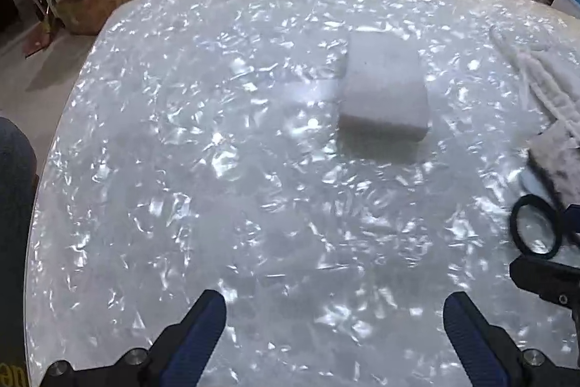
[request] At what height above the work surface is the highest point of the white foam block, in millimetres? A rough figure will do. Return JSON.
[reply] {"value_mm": 21}
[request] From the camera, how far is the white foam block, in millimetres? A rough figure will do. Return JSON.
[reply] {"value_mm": 192}
